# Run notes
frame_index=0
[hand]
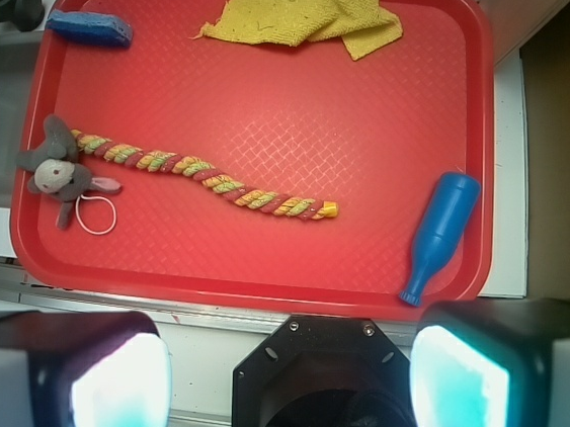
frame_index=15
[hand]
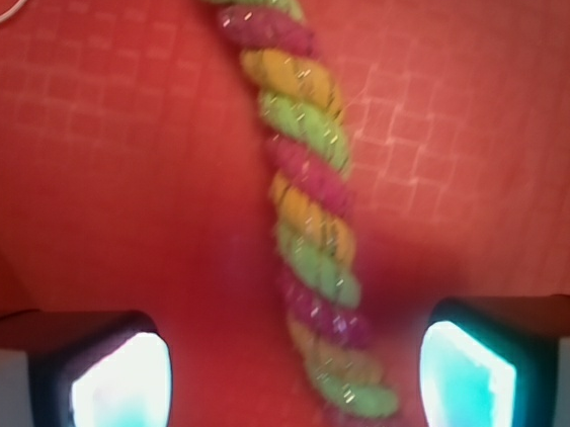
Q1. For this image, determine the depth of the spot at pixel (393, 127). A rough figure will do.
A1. 3 inches

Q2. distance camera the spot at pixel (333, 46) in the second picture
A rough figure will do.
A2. 3 inches

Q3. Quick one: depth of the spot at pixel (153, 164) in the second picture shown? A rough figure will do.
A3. 3 inches

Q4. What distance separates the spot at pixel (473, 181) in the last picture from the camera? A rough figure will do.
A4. 3 inches

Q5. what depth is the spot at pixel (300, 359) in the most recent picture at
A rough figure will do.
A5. 4 inches

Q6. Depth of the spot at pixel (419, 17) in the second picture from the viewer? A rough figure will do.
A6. 3 inches

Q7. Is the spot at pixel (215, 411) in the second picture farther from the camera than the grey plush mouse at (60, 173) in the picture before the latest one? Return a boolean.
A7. false

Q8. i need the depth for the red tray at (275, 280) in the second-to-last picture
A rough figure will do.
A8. 11 inches

